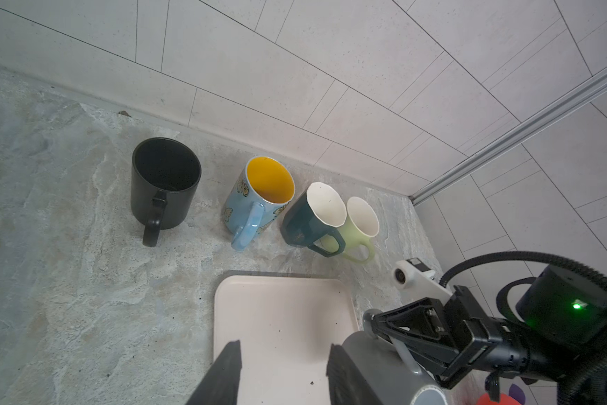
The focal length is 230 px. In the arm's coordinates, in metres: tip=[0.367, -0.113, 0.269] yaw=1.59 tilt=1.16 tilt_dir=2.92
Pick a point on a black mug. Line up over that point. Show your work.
Black mug: pixel (165, 164)
Where the gripper would land: (173, 386)
Error right in the picture ≈ -0.083 m
Error up in the picture ≈ 0.245 m
Picture right, in the arm's axes = (cos(yaw), sin(yaw)) = (cos(1.59), sin(1.59)) = (-0.019, 1.000)
Picture up, in the arm's axes = (-sin(yaw), cos(yaw)) = (-1.000, -0.019)
Move = error right * picture right + error up * picture up = -0.083 * (-0.019, 1.000) + 0.245 * (-1.000, -0.019) = (-0.243, -0.088) m
New position = tip + move = (0.367, -0.113) + (-0.243, -0.088) = (0.124, -0.201) m
Length of the move = sqrt((-0.243)^2 + (-0.088)^2) = 0.258 m
Lined up before the move (within 0.02 m)? 0.258 >= 0.02, so no
